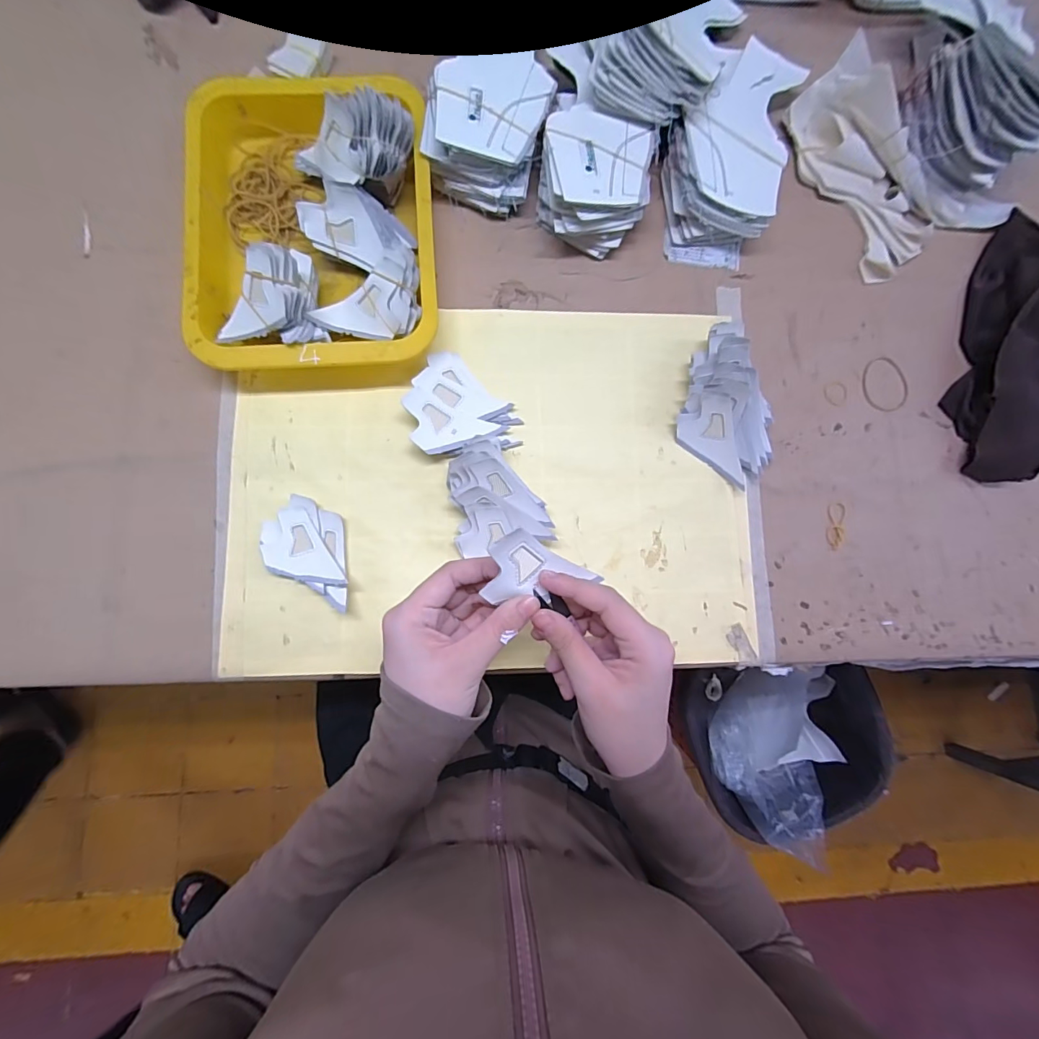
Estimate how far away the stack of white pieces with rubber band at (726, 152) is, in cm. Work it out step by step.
Opposite edges: (752, 36), (698, 266)
True span ≈ 22.3 cm
Span in the image = √((752 − 698)² + (266 − 36)²) = 236 px
Focal length ≈ 460 px
Depth = focal length × true span ÷ span in the image = 460 × 22.3 ÷ 236 = 43.5 cm
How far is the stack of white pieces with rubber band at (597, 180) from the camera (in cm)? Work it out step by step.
Opposite edges: (589, 105), (590, 257)
True span ≈ 13.7 cm
Span in the image = √((590 − 589)² + (257 − 105)²) = 152 px
Depth = focal length × true span ÷ span in the image = 460 × 13.7 ÷ 152 = 41.5 cm
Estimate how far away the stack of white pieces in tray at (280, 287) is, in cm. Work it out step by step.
Opposite edges: (216, 337), (330, 337)
True span ≈ 9.2 cm
Span in the image = 330 − 216 = 114 px
Depth = focal length × true span ÷ span in the image = 460 × 9.2 ÷ 114 = 37.1 cm
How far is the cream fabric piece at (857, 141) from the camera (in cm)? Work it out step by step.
Opposite edges: (829, 69), (889, 278)
True span ≈ 20.4 cm
Span in the image = √((889 − 829)² + (278 − 69)²) = 217 px
Depth = focal length × true span ÷ span in the image = 460 × 20.4 ÷ 217 = 43.2 cm
